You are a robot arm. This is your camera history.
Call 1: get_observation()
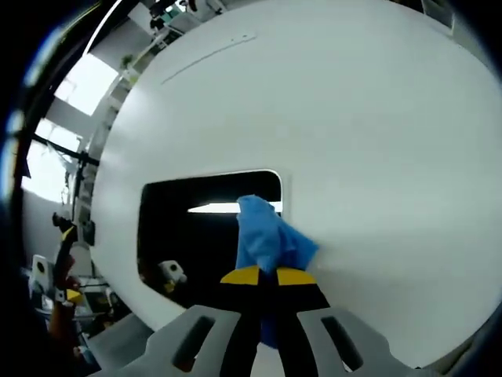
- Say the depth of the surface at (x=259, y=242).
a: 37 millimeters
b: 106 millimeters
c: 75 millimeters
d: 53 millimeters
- b
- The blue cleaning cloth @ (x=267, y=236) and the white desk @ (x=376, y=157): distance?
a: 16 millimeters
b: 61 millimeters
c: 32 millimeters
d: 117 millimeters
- d
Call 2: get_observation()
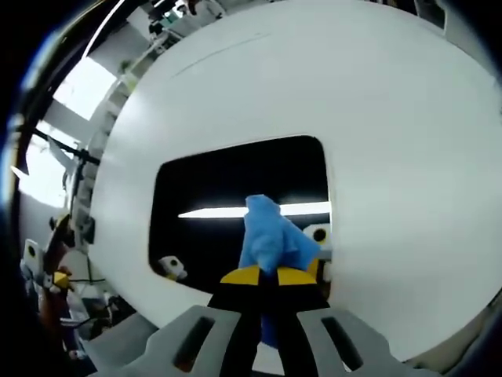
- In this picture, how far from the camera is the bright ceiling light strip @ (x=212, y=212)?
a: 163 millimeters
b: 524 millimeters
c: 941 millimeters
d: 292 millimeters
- a
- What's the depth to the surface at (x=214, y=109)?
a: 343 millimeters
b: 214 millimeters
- b
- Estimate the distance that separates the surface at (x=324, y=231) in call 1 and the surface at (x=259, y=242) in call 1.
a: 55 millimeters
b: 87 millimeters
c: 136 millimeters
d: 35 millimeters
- a
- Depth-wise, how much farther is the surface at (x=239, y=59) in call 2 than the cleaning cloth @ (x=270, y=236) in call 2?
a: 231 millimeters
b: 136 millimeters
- b
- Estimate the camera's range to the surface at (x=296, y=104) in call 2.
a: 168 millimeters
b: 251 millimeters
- a
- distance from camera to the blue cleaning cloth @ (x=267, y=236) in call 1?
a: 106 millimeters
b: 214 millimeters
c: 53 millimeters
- a
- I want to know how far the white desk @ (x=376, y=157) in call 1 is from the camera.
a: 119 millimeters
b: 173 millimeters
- a
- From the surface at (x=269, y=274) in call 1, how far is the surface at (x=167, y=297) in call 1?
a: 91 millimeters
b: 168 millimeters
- b
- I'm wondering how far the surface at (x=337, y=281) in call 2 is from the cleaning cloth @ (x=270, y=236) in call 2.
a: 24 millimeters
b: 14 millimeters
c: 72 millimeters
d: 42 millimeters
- c
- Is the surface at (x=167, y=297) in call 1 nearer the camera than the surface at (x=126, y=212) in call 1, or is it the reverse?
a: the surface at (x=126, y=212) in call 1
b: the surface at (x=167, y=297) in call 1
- b
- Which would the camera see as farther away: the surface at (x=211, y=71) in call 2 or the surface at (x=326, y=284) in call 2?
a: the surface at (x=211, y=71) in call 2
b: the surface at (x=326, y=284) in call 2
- a
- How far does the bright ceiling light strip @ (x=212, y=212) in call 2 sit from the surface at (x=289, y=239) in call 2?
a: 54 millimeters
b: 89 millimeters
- b
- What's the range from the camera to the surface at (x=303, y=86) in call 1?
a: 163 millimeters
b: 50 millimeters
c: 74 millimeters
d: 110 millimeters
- a
